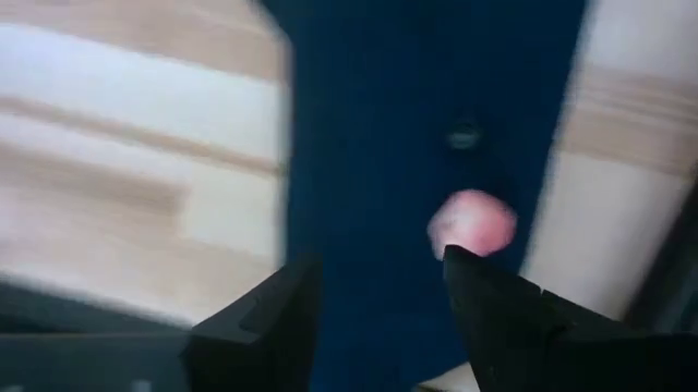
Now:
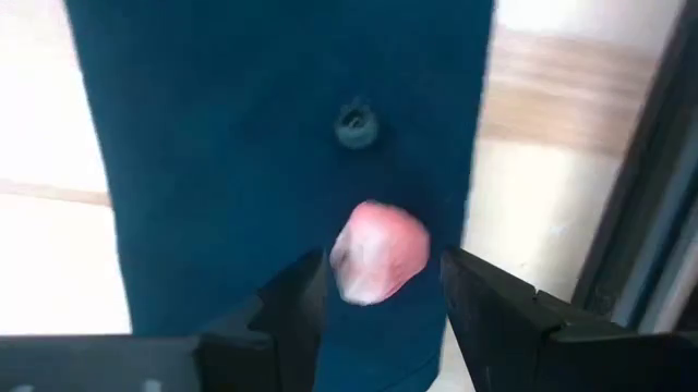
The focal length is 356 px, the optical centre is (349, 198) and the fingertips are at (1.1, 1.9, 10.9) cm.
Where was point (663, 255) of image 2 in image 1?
out of view
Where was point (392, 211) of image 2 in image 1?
[486, 199]
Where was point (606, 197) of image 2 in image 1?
[668, 210]
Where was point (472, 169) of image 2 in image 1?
[551, 174]
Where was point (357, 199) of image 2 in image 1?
[458, 189]
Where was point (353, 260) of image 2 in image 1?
[452, 230]
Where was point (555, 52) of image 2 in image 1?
[635, 88]
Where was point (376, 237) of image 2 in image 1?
[471, 215]
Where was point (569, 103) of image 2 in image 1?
[645, 129]
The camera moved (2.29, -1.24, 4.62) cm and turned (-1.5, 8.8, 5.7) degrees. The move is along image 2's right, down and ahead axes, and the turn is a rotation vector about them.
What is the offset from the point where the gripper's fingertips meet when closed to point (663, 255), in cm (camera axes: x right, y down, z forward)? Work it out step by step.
Match in image 1: out of view, so can't triangulate
Estimated depth ≈ 12.6 cm
Right of the camera ≈ 11.3 cm
Down from the camera ≈ 2.0 cm
From the fingertips = (right, down, depth) - fingertips = (11.3, 2.0, 12.6) - (1.1, 1.9, 10.9) = (10.2, 0.1, 1.7) cm
Between the fingers? no
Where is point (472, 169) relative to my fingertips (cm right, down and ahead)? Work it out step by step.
Match in image 1: (551, 174)
Lens distortion: small
Corrected for the turn = (551, 174) rotated by (1.5, -8.8, -5.7) degrees = (481, 151)
Disparity in y = 151 - 169 = -18 px
Pixels from centre = 151 - 198 = -47 px
Depth = (focal length × move down - pixels from centre × move ahead) / disparity = (356 × (-1.24) - (-47) × 4.62) / (-18) = (-441.44 - (-217.14)) / (-18) = -224.3 / (-18) = 12.5 cm
Right of the camera = (x - centre x) × depth / focal length = (472 - 349) × 12.5 / 356 = 4.3 cm
Down from the camera = (y - centre y) × depth / focal length = (169 - 198) × 12.5 / 356 = -1.0 cm
From the fingertips = (right, down, depth) - fingertips = (4.3, -1.0, 12.5) - (1.1, 1.9, 10.9) = (3.2, -2.9, 1.6) cm
Between the fingers? no
